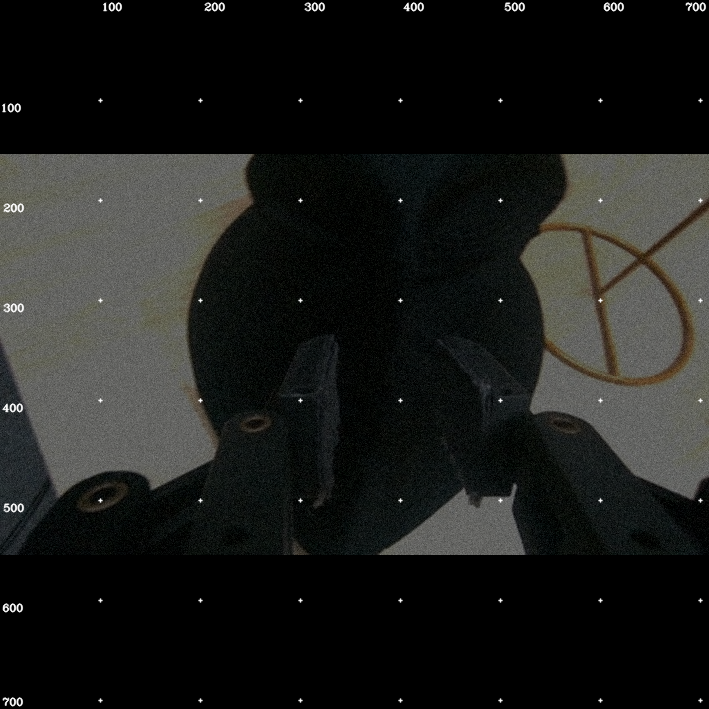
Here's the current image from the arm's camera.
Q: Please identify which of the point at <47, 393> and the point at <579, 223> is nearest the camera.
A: point at <47, 393>
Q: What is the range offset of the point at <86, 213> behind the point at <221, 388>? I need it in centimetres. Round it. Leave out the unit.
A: 6
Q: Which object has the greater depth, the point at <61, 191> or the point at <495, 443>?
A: point at <61, 191>
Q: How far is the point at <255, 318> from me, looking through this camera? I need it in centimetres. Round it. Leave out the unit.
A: 24
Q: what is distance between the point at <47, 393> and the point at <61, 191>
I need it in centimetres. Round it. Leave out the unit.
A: 17
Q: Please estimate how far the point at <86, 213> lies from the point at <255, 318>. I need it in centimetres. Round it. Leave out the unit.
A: 17
